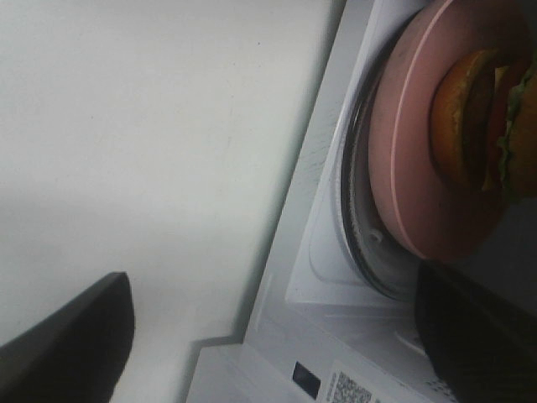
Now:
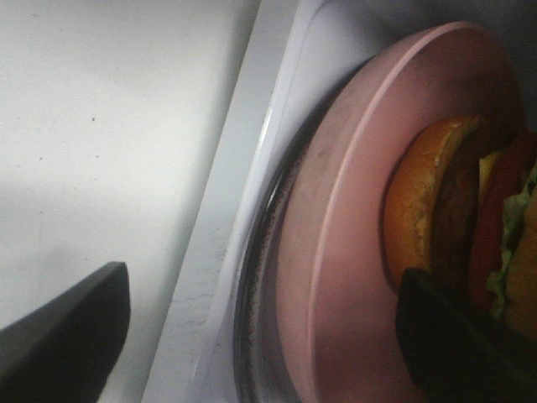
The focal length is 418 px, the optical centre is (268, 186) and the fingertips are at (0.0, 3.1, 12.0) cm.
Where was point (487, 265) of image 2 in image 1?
[497, 133]
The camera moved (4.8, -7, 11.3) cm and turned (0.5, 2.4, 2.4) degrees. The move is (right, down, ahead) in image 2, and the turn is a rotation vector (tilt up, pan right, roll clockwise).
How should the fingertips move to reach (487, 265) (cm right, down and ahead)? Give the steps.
Match in image 1: (497, 133)
Lens distortion: small
With the camera's turn undone = (497, 133) rotated by (-0.5, -2.4, -2.4) degrees = (472, 129)
Disparity in y = 129 - 265 = -136 px
Pixels from centre = 129 - 186 = -57 px
Depth = (focal length * move down - pixels from centre * move ahead) / disparity = (418 * (-7) - (-57) * 11.3) / (-136) = (-2926 - (-644.1)) / (-136) = -2281.9 / (-136) = 16.8 cm
Right of the camera = (x - centre x) * depth / focal length = (487 - 268) * 16.8 / 418 = 8.8 cm
Down from the camera = (y - centre y) * depth / focal length = (265 - 186) * 16.8 / 418 = 3.2 cm
From the fingertips = (right, down, depth) - fingertips = (8.8, 3.2, 16.8) - (0.0, 3.1, 12.0) = (8.8, 0.1, 4.8) cm
Between the fingers? no
